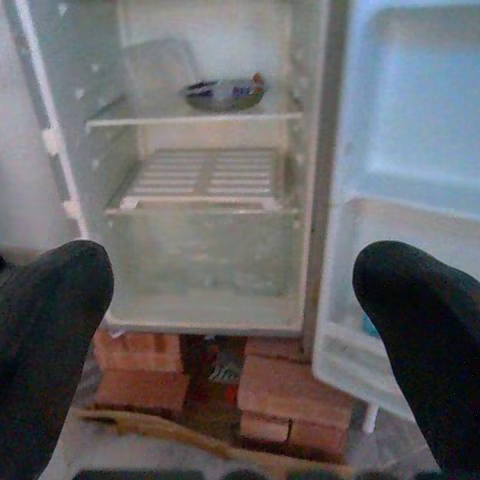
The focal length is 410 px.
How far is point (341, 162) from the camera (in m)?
0.464
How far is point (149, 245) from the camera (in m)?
0.873
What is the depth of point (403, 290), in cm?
8.5
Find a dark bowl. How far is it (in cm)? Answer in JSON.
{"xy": [223, 94], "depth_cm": 69.1}
